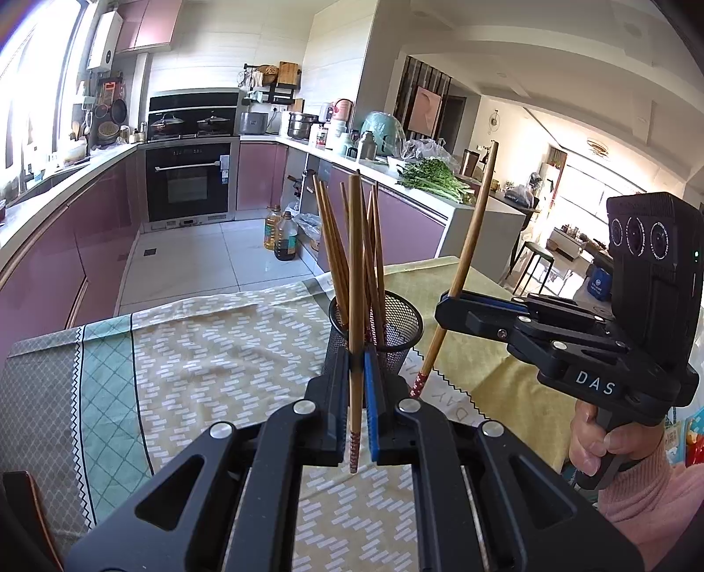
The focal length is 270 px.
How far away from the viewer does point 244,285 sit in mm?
1563

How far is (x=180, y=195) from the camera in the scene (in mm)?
1853

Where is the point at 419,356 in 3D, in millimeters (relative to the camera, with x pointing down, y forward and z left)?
(95, 343, -87)

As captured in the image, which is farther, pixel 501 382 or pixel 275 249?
pixel 275 249

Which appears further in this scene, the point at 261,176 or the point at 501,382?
the point at 261,176

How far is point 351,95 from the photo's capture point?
5.183ft

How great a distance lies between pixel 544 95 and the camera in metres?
2.43

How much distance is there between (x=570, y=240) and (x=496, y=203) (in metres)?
3.86

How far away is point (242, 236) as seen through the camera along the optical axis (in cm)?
206.6

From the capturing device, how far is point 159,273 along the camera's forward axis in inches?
57.10

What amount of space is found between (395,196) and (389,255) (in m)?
0.24

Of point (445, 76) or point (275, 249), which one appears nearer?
point (275, 249)

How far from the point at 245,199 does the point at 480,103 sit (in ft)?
13.23

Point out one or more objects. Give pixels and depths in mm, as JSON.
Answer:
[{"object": "tablecloth", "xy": [211, 352], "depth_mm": 277}]

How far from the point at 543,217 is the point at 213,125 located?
20.899ft

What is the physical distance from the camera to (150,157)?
1.51 metres

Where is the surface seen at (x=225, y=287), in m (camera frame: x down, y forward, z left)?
(0.014, 1.507, 0.776)

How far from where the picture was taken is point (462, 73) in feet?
9.57
